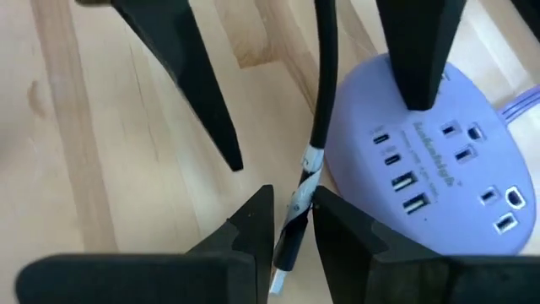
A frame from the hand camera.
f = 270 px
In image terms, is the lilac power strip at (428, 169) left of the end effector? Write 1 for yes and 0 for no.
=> 0
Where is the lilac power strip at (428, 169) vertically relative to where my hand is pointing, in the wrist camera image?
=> 0.2 inches up
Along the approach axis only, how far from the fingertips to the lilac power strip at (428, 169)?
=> 0.7 inches
